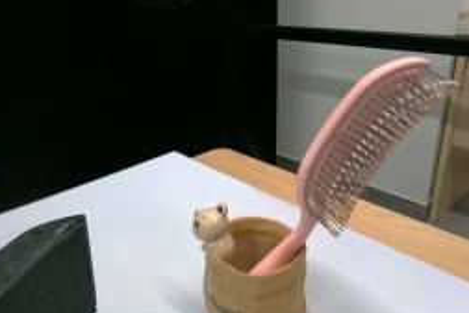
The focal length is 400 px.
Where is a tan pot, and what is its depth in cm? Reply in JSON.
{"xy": [254, 304], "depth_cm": 28.0}
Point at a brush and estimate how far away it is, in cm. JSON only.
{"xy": [397, 93], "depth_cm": 23.2}
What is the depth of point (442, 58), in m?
1.287
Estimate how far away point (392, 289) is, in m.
0.359
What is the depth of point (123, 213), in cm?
49.9
